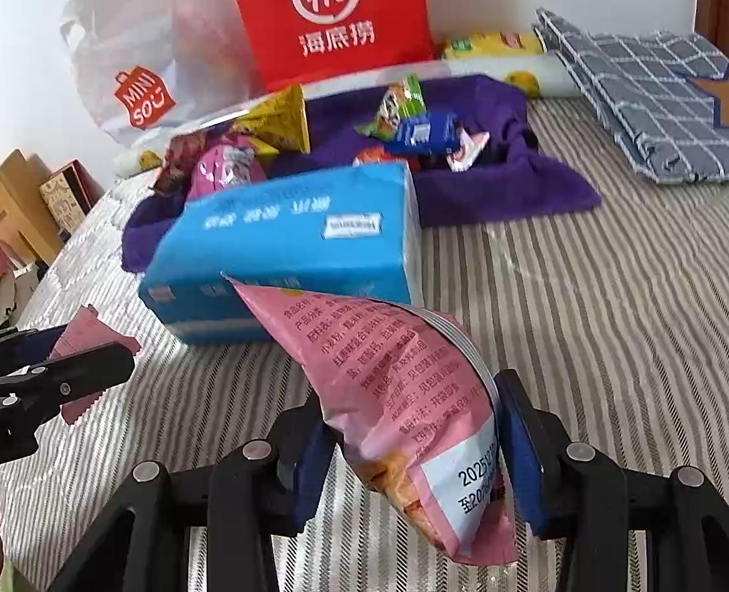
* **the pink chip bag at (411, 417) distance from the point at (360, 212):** 11.9 cm
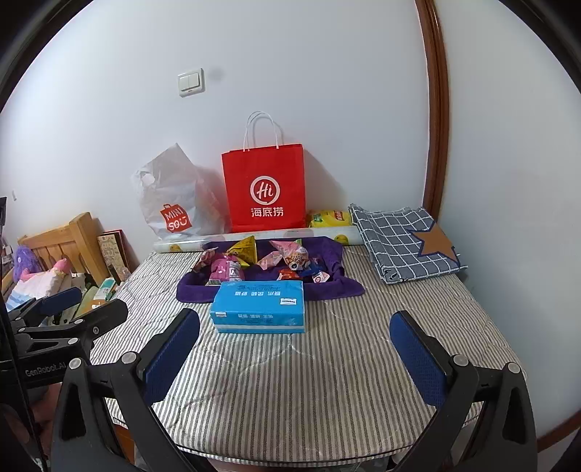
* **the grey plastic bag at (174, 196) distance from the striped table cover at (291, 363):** 52.4 cm
